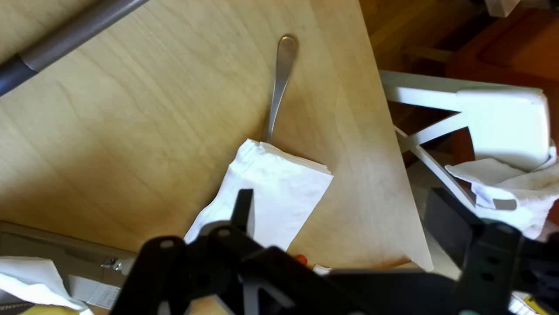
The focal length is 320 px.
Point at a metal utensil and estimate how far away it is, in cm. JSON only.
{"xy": [282, 82], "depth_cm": 37.5}
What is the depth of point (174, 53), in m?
0.314
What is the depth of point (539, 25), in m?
1.202
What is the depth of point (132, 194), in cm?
36.2
